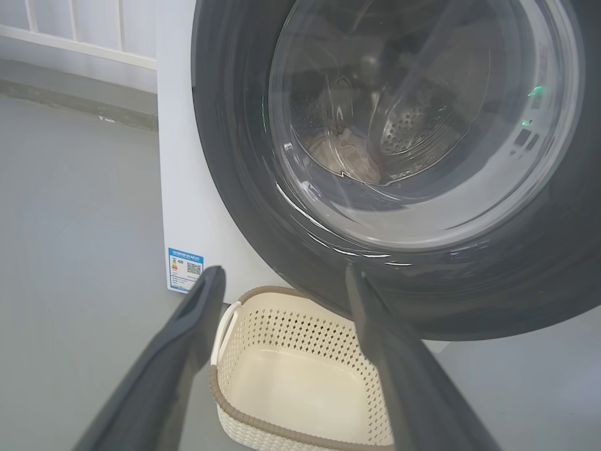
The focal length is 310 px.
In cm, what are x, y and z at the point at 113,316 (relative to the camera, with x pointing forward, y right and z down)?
(54.2, -34.0, 16.5)

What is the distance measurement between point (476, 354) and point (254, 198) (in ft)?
1.97

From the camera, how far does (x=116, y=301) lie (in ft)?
1.85

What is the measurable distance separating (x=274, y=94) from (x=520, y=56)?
285 mm

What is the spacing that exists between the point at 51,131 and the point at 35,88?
206 mm

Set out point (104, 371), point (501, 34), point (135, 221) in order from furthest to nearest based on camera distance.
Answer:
point (135, 221), point (104, 371), point (501, 34)

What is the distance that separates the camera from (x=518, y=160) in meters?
0.40

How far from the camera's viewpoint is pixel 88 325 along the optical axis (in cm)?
51.7

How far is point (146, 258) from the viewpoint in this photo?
659 millimetres

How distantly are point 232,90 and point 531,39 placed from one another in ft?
1.11

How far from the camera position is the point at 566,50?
0.990 ft

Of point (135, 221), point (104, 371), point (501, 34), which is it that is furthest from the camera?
point (135, 221)

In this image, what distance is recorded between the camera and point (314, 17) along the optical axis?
332 mm

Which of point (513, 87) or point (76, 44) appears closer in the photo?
point (513, 87)

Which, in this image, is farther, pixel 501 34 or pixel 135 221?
pixel 135 221

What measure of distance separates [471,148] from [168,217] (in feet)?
1.52

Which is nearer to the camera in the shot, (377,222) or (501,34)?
(501,34)

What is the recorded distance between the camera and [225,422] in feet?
1.24

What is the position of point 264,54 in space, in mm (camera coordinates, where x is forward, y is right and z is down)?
(348, -42, -200)

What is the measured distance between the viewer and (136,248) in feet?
2.21

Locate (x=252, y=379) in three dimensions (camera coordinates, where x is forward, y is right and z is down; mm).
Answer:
(519, -81, 261)

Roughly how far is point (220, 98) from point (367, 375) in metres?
0.50

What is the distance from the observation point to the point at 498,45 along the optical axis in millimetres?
329
